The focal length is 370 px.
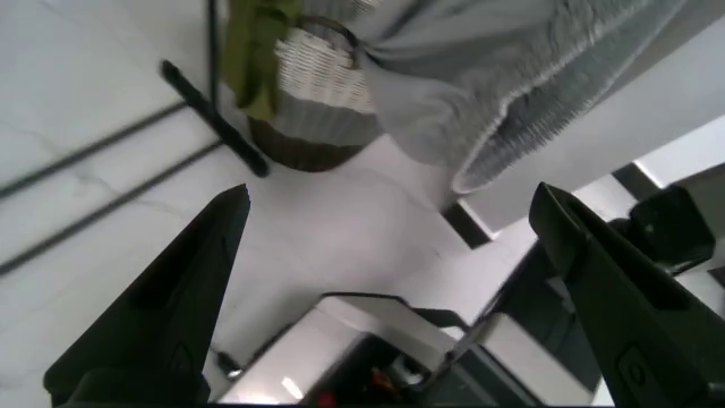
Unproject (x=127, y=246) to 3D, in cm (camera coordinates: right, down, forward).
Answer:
(-51.3, 9.1, 79.7)

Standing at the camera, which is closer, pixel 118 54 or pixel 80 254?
pixel 80 254

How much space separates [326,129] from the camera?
0.820 meters

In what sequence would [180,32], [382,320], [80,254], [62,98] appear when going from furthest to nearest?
[180,32] → [62,98] → [80,254] → [382,320]

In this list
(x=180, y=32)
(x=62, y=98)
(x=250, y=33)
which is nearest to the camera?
(x=250, y=33)

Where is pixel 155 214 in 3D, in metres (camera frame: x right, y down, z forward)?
(-0.475, 0.022, 0.842)

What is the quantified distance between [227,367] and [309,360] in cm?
15.2

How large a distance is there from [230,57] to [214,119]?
381mm

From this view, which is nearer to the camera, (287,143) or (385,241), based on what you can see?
(287,143)

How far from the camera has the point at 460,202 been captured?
40.73 inches

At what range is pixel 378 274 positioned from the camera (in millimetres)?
973

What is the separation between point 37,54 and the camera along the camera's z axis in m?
0.894

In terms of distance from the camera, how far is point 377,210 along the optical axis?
104.8cm

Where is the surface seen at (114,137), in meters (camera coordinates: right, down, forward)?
(-0.593, -0.162, 0.874)

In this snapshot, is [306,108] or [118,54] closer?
[306,108]

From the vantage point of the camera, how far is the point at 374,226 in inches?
40.34

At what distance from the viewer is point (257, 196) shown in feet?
3.080

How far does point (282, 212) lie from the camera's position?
951 mm

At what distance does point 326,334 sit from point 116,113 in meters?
0.760

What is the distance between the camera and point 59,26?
3.084 feet

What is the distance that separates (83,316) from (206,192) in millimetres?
357

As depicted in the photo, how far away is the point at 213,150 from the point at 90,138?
0.274 metres

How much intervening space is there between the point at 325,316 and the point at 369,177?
0.532 meters
